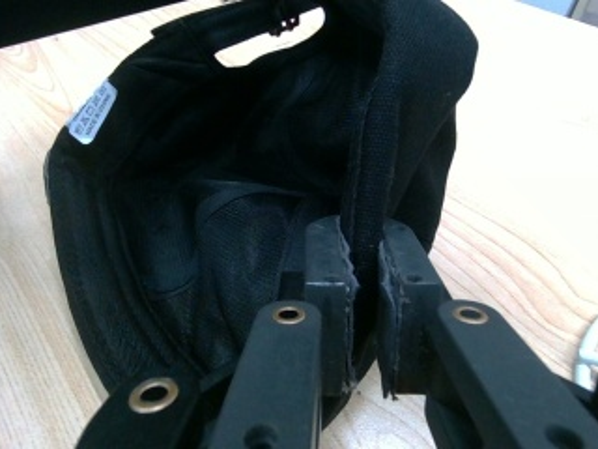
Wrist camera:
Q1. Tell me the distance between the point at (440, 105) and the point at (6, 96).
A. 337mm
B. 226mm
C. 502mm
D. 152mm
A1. A.

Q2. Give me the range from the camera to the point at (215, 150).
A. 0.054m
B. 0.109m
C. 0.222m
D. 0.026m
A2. C.

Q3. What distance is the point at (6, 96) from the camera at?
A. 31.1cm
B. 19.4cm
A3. A.

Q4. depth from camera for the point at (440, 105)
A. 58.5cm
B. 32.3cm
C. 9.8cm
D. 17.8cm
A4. C.

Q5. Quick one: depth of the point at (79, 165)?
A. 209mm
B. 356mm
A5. A.

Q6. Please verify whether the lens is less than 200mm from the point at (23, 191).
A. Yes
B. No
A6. B.

